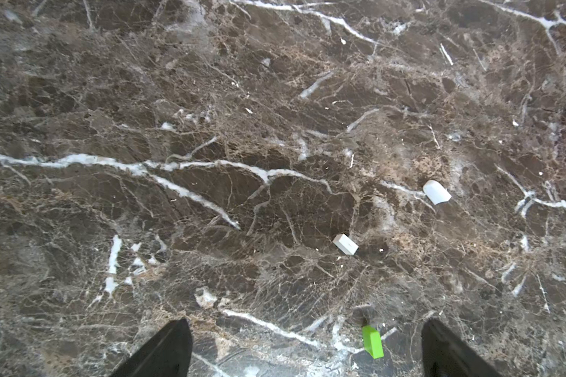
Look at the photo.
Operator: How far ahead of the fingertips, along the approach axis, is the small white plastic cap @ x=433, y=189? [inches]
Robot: About 5.6 inches, forward only.
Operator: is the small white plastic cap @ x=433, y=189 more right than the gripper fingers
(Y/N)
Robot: Y
